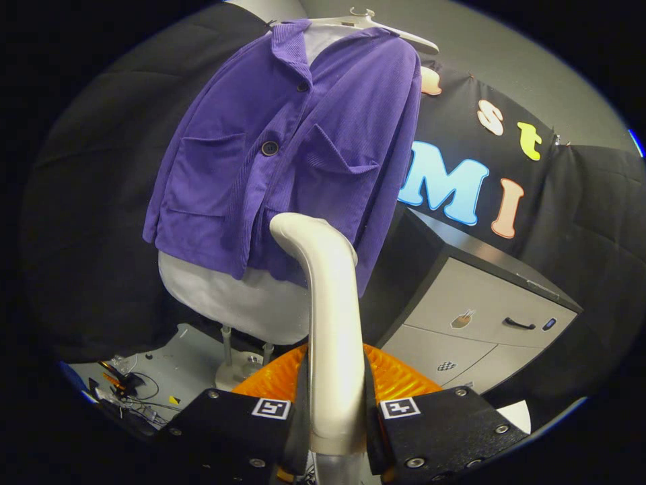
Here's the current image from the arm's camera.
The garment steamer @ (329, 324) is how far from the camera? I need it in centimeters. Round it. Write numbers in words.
Eleven centimetres
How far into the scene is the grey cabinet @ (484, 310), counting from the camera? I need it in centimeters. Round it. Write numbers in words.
Twenty-seven centimetres
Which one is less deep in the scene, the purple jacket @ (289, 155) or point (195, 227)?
The purple jacket @ (289, 155)
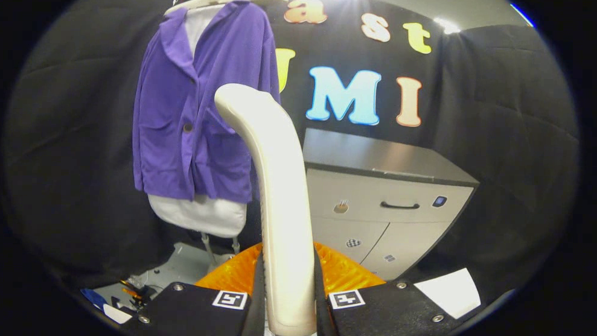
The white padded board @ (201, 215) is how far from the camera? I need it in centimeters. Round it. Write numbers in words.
Forty-six centimetres
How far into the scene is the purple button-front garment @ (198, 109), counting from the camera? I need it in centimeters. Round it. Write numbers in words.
Thirty-seven centimetres
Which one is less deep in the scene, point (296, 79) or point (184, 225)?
Point (184, 225)
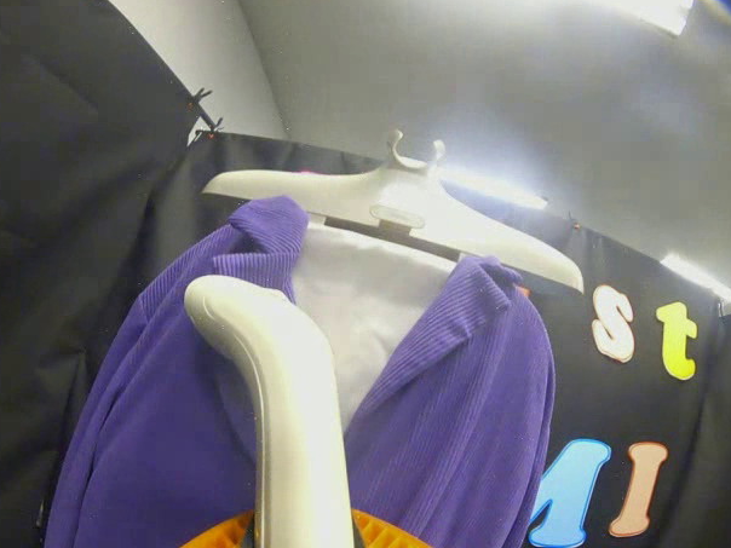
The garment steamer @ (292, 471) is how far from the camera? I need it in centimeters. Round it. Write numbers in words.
Ten centimetres
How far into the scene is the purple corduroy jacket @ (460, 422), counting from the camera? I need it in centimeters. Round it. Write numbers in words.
Twenty-five centimetres
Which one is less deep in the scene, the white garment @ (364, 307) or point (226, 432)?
Point (226, 432)
